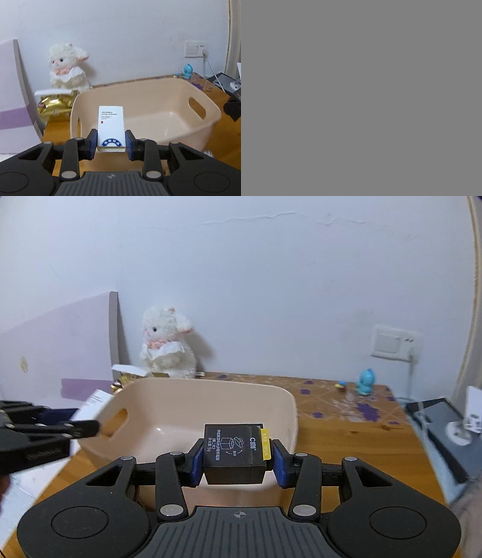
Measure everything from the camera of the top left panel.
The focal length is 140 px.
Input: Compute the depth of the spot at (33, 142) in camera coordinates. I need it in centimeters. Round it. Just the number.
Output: 57
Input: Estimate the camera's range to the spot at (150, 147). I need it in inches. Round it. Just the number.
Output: 4
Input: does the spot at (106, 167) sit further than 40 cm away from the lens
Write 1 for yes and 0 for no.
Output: 0
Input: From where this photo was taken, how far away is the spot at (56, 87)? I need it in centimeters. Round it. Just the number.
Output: 48
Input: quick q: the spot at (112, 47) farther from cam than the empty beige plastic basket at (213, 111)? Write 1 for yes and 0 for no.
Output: 1
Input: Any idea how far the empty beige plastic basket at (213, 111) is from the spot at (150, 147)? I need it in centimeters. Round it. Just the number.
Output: 24
